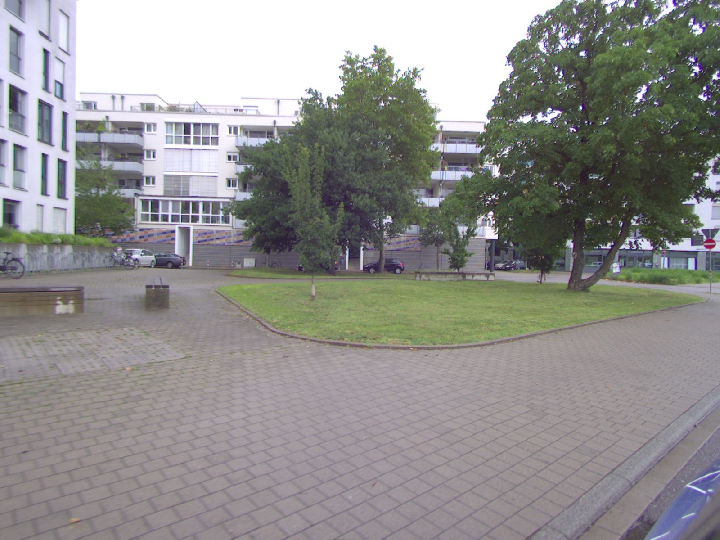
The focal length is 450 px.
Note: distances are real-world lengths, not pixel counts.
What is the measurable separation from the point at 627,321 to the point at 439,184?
38219 mm

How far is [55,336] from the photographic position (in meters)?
6.84

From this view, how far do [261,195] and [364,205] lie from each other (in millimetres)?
5961

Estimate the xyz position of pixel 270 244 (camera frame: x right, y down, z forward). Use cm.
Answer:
(-678, -187, 3347)

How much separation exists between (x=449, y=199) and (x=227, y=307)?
39.1ft

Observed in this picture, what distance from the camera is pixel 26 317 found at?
8114mm

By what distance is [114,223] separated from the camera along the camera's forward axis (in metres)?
40.7

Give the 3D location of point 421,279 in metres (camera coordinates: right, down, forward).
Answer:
(3.02, 0.44, 22.05)

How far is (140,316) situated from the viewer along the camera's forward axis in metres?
8.95

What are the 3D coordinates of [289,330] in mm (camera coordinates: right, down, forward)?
(-1231, 1009, 7727)

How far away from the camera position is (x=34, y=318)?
8159mm

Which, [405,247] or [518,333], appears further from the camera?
[405,247]

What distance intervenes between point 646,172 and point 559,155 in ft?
11.6

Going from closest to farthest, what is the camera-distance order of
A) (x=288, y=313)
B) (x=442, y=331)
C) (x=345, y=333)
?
(x=345, y=333), (x=442, y=331), (x=288, y=313)

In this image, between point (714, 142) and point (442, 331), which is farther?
point (714, 142)

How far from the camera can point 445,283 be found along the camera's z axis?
20.0 metres

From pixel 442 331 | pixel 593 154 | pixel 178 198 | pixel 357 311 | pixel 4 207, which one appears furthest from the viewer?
pixel 178 198

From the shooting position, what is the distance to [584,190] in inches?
736

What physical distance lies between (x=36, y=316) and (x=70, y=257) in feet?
56.4

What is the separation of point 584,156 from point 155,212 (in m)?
45.9

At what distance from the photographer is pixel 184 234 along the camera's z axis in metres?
47.8

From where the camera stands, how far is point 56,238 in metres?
22.0

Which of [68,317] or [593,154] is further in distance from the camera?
[593,154]
